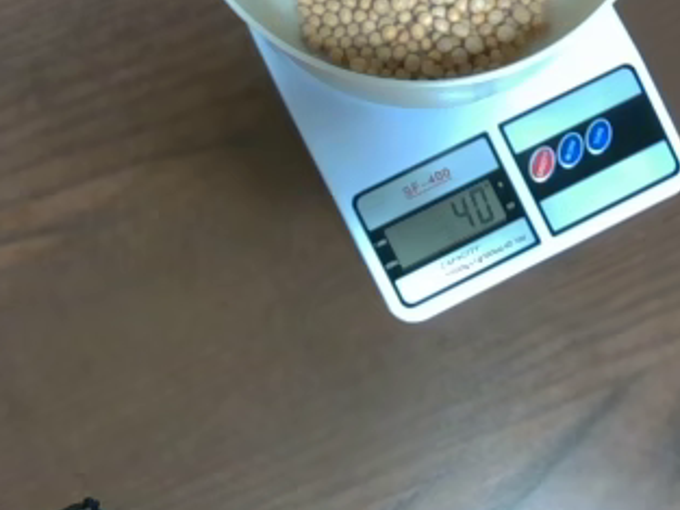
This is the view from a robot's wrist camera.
What's the camera's distance to the grey display near x=442, y=220?
A) 82 mm B) 127 mm C) 311 mm D) 199 mm
C)
Of the surface at x=555, y=357 and the surface at x=66, y=107, which sits deeper in the scene?
A) the surface at x=66, y=107 B) the surface at x=555, y=357
A)
Please give distance of the grey display near x=442, y=220 from the surface at x=459, y=404.
A) 48 mm B) 84 mm C) 27 mm
B)
distance camera the surface at x=24, y=68
A) 368 mm B) 620 mm
A)
Work out how far the surface at x=233, y=137 is from the camera's viewpoint.
A) 349 mm B) 567 mm C) 923 mm
A)
